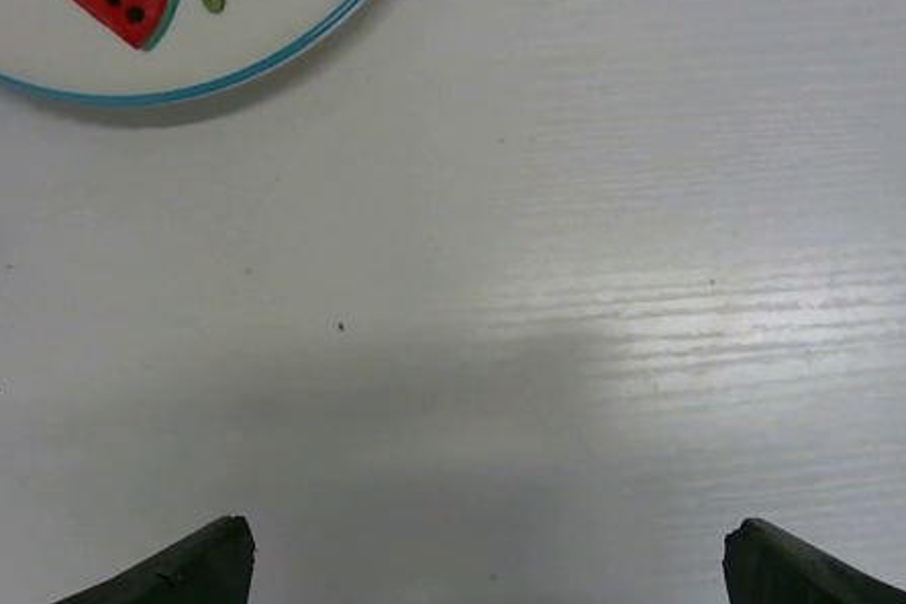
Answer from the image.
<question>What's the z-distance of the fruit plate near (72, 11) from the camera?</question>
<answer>Measured from the camera, the fruit plate is 24.4cm away.</answer>
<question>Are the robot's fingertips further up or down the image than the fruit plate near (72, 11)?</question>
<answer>The robot's fingertips are further down in the image.</answer>
